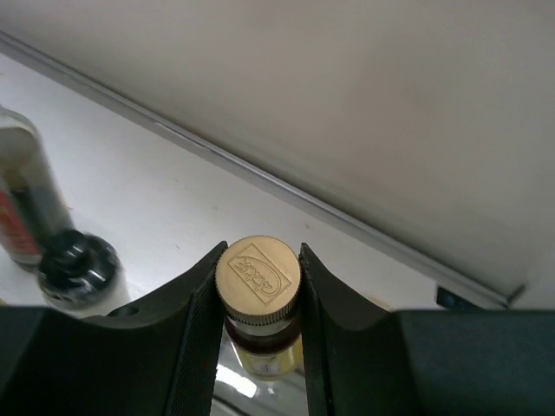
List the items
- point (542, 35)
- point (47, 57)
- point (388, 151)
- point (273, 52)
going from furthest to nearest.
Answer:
1. point (47, 57)
2. point (388, 151)
3. point (273, 52)
4. point (542, 35)

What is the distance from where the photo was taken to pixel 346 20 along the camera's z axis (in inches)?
14.29

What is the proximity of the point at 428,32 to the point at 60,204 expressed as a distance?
0.40m

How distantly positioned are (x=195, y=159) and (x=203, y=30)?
171 mm

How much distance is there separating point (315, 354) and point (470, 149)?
412 mm

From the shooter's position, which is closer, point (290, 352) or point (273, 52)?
point (290, 352)

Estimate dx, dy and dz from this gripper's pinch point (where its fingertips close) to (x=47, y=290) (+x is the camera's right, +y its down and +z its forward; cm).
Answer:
(-16.8, 4.2, 10.5)

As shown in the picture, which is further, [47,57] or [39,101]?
[47,57]

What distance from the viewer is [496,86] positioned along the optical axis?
0.35 m

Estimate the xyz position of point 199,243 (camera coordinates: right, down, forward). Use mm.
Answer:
(-98, 38, 428)

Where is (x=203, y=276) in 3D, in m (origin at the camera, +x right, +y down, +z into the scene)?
(-0.023, 0.019, 0.105)

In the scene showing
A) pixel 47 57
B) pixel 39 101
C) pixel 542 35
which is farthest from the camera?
pixel 47 57

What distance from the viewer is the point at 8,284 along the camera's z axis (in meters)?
0.34

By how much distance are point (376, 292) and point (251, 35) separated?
367 millimetres

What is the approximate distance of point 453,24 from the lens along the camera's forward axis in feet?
1.09

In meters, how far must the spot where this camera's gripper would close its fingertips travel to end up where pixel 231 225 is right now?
0.31

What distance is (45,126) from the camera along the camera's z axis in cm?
46.1

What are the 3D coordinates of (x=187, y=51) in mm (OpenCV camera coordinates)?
(-123, -220, 460)

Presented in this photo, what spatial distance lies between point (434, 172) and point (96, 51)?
530 millimetres

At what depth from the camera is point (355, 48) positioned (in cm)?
38.0

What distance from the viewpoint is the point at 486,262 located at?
516 mm

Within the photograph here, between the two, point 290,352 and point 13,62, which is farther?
point 13,62

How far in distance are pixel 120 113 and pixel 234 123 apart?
0.17 metres

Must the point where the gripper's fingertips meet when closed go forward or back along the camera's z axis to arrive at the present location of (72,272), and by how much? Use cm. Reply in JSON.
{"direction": "forward", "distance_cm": 10.3}

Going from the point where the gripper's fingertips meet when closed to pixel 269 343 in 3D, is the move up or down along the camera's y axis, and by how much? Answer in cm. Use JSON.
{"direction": "down", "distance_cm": 3.1}

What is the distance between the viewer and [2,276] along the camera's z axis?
34.5 cm

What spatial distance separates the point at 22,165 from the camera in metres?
0.25
